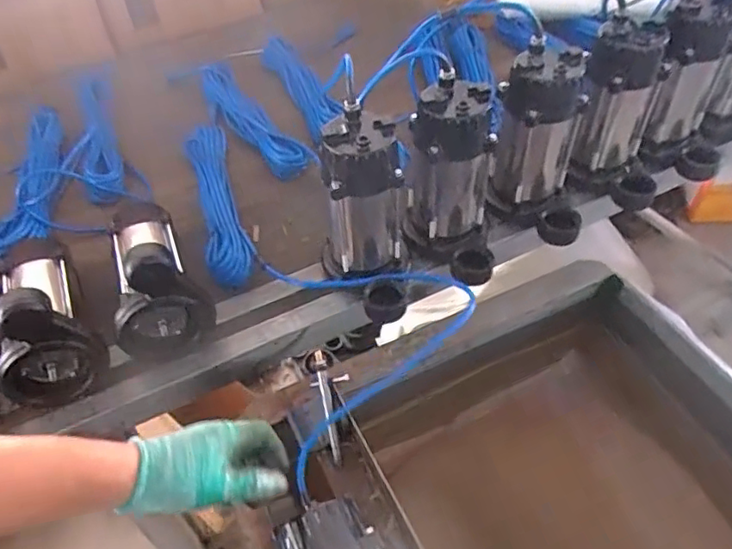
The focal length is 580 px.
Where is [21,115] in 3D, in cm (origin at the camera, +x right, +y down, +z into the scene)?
(-68.0, -31.3, 108.0)

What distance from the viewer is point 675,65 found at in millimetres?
797

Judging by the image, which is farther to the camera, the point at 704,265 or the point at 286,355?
the point at 704,265

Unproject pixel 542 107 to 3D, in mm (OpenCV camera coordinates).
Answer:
(219, -210, 739)

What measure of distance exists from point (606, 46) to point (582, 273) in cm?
29.4

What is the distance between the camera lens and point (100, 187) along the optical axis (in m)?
0.895

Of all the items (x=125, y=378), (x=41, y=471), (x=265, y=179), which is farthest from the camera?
(x=265, y=179)

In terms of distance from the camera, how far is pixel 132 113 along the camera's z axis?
47.43 inches

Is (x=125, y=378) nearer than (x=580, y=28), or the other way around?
(x=125, y=378)

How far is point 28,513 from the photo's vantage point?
41.9 cm

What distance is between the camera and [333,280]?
781 mm

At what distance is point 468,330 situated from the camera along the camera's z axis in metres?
0.749

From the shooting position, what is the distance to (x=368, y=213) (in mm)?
703

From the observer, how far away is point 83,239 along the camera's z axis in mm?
855

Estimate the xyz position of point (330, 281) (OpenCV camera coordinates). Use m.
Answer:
(-0.050, 0.009, 0.783)

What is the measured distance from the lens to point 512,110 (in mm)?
750

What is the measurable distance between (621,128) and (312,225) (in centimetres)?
45.8

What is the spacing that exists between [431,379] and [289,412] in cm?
19.8

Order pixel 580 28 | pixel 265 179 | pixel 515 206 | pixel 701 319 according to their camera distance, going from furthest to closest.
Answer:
pixel 701 319
pixel 580 28
pixel 265 179
pixel 515 206

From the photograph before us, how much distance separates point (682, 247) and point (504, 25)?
83.2cm

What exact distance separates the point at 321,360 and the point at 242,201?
0.371m

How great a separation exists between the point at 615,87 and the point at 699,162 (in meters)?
0.239

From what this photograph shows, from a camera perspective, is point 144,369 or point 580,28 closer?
point 144,369
